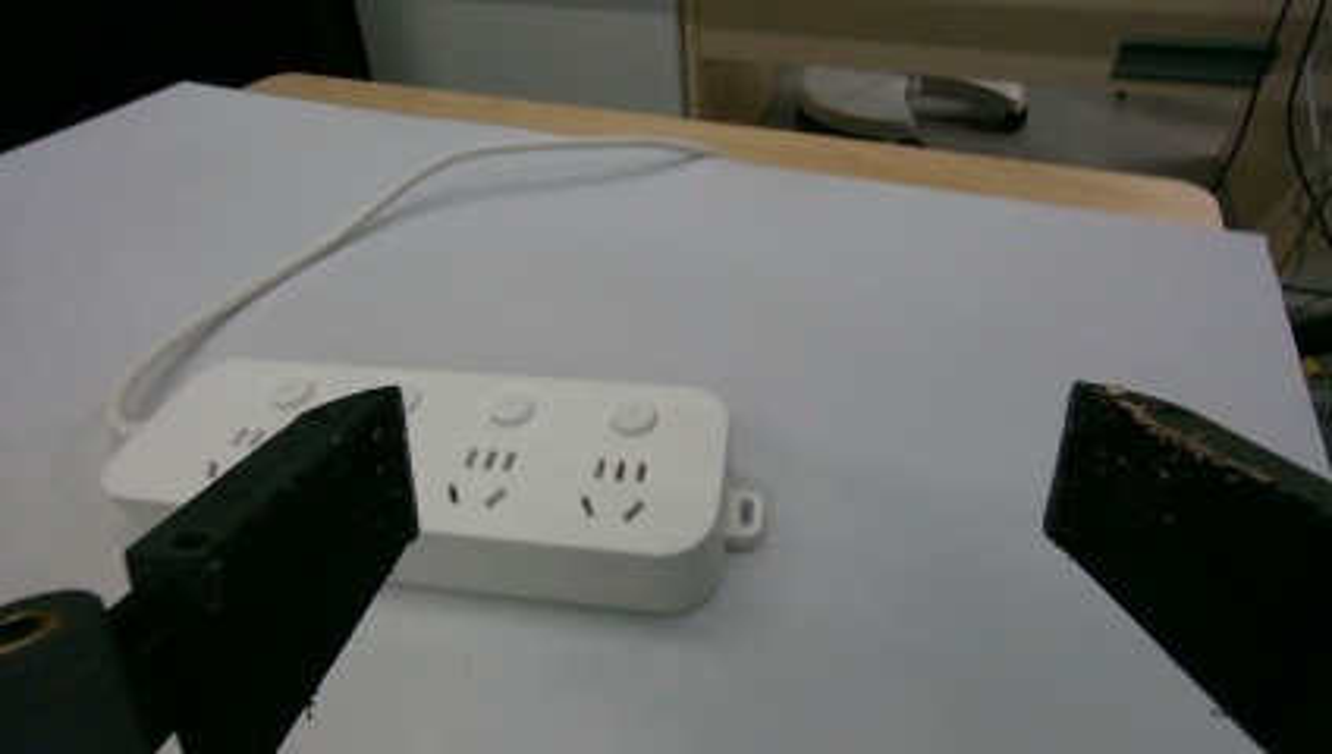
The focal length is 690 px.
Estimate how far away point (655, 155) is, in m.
0.44
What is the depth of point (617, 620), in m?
0.20
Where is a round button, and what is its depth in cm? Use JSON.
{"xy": [636, 416], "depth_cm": 22.3}
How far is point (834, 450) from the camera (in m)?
0.24
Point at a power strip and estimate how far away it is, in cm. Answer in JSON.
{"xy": [579, 510], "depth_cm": 19.7}
